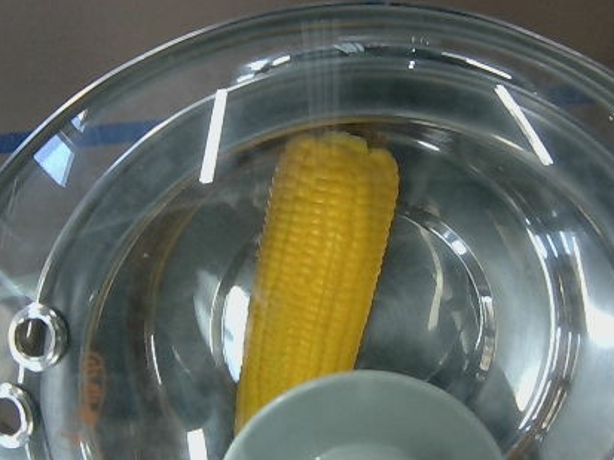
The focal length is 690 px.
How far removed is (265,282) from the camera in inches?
10.82

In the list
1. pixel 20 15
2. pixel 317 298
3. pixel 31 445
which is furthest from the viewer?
pixel 20 15

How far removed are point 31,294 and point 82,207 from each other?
2.9 centimetres

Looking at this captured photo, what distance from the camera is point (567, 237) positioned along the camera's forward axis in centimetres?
25.2

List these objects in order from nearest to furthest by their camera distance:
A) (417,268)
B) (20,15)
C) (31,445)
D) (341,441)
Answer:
(341,441), (31,445), (417,268), (20,15)

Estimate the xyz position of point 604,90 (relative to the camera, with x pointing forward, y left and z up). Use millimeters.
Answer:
(194, -84, 39)

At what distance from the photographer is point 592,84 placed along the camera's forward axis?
194mm

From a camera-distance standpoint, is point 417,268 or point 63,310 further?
point 417,268

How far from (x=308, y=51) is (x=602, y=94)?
8.4 cm

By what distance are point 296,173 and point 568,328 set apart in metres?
0.13

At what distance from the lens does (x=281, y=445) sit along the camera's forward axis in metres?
0.15

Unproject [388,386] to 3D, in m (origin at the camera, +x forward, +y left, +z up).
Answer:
(0.157, -0.019, -0.036)

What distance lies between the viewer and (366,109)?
0.22 m

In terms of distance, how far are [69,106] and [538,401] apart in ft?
0.73

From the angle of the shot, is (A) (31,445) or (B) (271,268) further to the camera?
(B) (271,268)

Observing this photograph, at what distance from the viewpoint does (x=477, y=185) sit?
0.890ft

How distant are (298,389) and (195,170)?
0.09m

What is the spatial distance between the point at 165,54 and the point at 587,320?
0.18 m

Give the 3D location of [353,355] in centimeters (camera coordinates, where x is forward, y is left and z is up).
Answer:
(28.4, -1.9, -5.2)

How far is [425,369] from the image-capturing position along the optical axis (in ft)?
1.05

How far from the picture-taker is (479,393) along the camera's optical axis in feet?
1.02

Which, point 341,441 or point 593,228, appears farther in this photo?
point 593,228

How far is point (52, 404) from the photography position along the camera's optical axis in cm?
21.3
